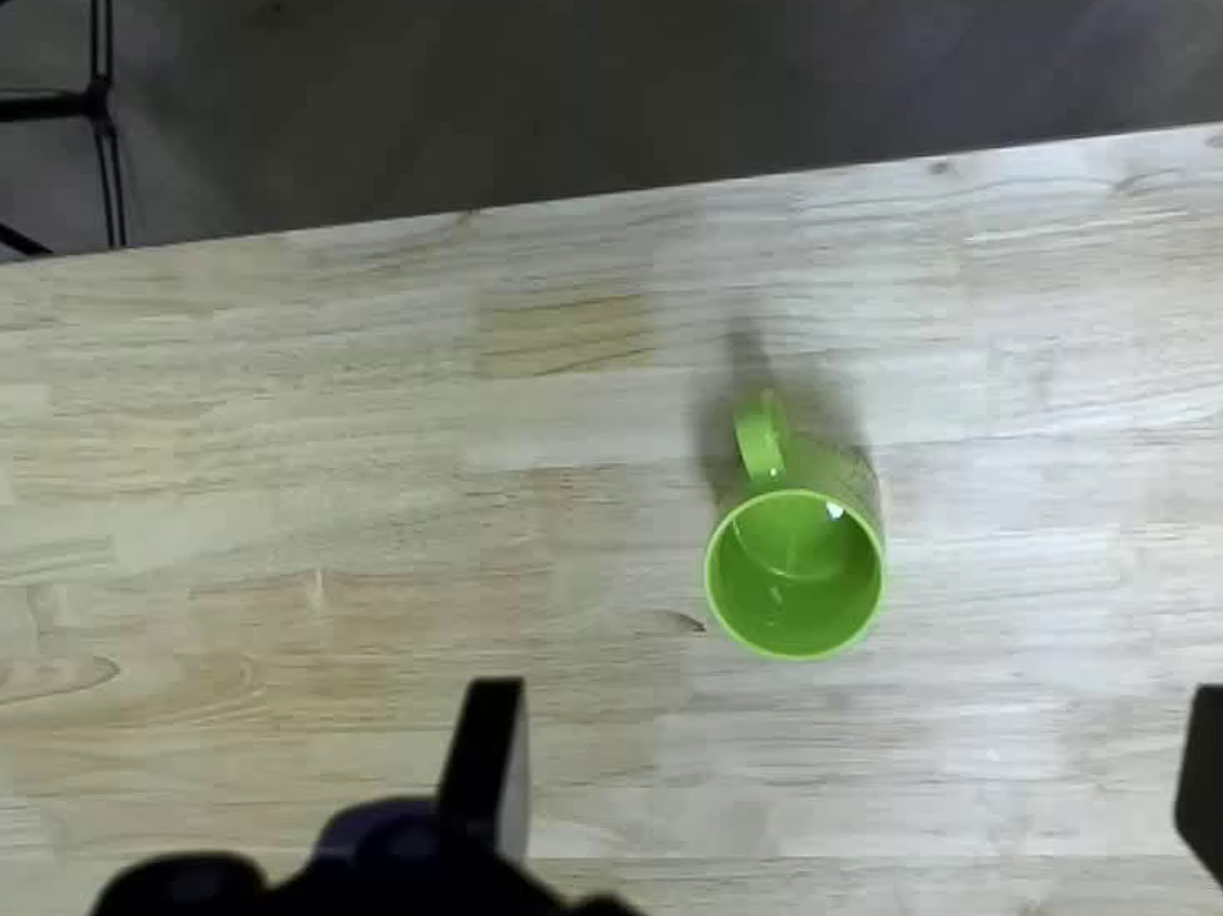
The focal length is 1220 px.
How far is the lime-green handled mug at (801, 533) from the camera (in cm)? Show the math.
Real span ≈ 10.9 cm
Endpoints: (777, 656), (819, 442)
Apparent span = √((819 - 777)² + (656 - 442)²) = 218 px
Distance = focal length · real span / apparent span = 1220 · 10.9 / 218 = 61.0 cm
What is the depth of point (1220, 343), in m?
0.586
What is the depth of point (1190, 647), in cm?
64.8
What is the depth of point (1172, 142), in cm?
55.7
